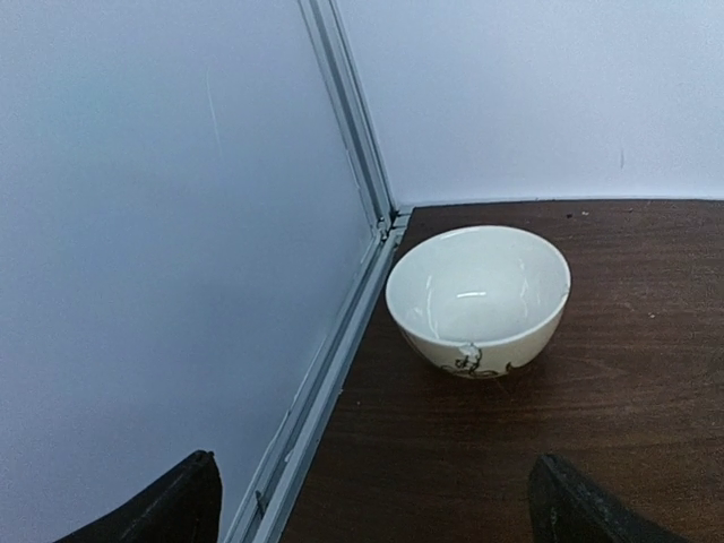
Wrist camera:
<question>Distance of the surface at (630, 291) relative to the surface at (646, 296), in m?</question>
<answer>0.015 m</answer>
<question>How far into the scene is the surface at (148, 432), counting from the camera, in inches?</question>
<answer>7.0 in</answer>
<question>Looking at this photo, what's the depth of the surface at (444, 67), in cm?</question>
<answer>37.0 cm</answer>
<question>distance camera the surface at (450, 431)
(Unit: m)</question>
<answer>0.223 m</answer>
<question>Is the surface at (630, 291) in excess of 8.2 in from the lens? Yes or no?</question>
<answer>yes</answer>
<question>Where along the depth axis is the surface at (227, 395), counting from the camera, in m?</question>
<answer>0.242 m</answer>
